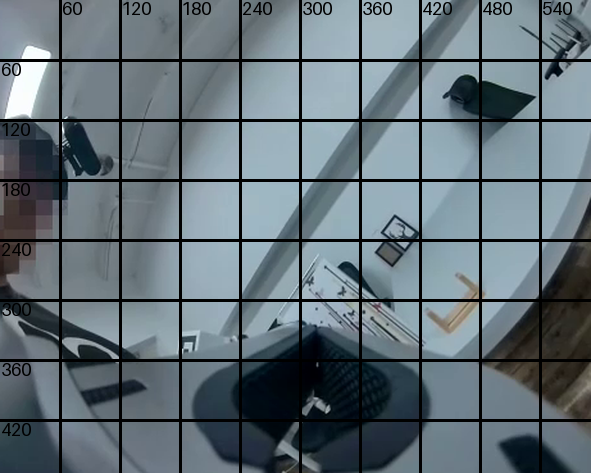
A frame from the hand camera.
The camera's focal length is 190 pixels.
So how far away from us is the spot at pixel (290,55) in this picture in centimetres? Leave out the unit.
112.7

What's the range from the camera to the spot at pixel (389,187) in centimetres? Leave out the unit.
106.9

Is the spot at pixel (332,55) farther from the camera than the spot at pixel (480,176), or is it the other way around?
spot at pixel (332,55)

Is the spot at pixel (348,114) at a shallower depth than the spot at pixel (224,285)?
Yes

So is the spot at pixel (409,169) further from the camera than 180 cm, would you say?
No

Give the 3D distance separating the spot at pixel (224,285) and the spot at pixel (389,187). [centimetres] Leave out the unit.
144.0

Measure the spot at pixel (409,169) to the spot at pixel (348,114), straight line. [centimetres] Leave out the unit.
49.9

